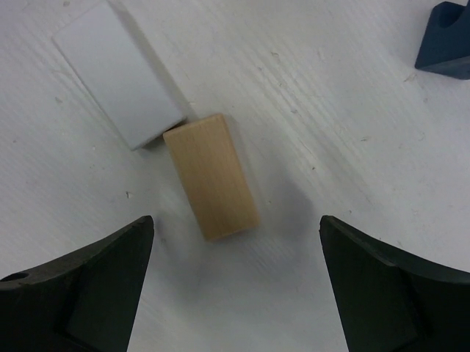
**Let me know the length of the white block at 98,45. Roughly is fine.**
roughly 6 centimeters

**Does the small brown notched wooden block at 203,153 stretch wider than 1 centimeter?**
yes

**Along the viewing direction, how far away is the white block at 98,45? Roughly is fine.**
roughly 12 centimeters

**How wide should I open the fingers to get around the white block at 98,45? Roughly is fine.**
roughly 3 centimeters

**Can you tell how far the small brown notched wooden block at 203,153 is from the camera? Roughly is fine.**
roughly 13 centimeters

